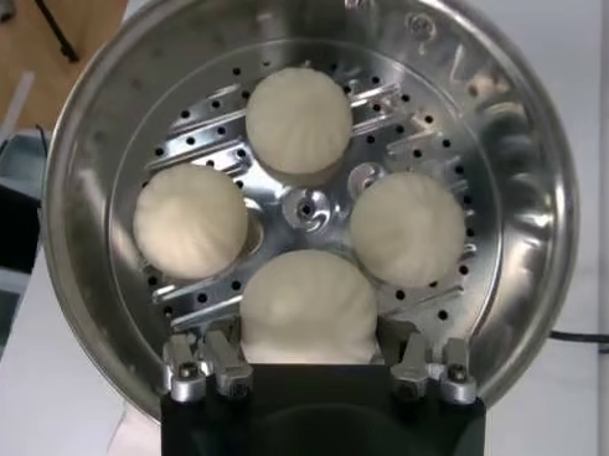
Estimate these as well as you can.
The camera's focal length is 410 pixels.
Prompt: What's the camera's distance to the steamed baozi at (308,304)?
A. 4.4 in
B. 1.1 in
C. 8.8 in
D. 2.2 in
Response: C

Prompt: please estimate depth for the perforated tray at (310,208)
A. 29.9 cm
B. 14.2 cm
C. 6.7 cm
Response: A

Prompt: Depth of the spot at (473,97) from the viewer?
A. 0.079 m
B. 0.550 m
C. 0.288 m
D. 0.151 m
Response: C

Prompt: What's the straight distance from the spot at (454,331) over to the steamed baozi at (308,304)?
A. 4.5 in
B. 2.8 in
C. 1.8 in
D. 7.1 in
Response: A

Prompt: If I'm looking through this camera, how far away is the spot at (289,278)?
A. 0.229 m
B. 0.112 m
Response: A

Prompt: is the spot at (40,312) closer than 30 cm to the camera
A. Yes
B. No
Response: B

